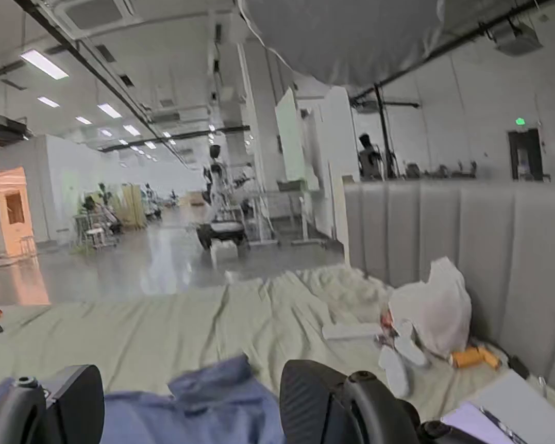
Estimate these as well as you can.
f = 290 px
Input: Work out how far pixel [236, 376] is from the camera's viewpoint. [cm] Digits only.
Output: 54.0
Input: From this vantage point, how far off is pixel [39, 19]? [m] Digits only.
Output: 2.361
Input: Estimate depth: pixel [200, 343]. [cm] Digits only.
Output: 71.2
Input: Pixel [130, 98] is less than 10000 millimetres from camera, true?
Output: yes
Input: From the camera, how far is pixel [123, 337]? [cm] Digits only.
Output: 73.2
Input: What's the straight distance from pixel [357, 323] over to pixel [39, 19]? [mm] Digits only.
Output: 4682
